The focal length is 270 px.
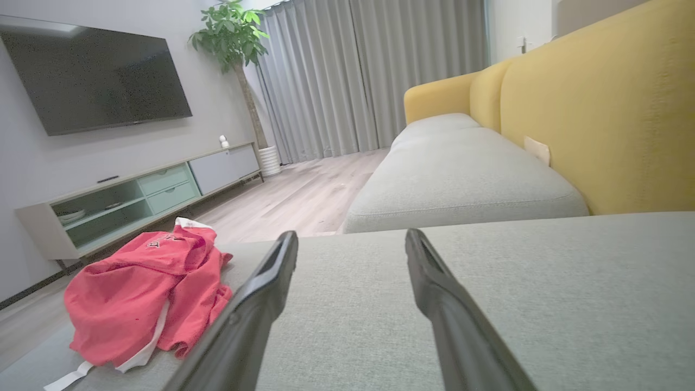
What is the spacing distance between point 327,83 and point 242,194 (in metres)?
1.949

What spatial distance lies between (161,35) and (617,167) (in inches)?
136.26

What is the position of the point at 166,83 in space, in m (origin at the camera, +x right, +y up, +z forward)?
(-1.675, 1.240, 2.418)

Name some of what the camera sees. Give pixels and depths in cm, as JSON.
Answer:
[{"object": "grey-and-yellow sofa", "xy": [461, 174], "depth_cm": 71.0}, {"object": "low mint-and-grey console", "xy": [136, 201], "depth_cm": 190.5}, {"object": "potted plant", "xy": [233, 32], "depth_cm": 290.3}, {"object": "dark television", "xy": [98, 76], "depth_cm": 188.7}]

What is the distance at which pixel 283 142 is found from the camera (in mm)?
4162

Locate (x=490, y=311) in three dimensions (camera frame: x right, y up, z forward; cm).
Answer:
(13.3, -8.8, 24.7)

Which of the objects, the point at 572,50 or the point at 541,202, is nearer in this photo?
the point at 541,202

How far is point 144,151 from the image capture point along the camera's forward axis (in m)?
2.280

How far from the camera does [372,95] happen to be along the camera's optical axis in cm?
355.2

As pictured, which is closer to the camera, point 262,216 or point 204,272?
point 204,272

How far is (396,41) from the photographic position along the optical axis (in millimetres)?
3231

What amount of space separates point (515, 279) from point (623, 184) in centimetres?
40.9

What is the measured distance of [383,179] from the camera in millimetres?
843

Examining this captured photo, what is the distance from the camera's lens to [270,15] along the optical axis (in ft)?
11.487

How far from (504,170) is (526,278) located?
1.642 ft

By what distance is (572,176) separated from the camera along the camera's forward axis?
2.112 ft

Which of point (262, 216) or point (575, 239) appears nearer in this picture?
point (575, 239)

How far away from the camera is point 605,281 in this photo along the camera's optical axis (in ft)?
0.824
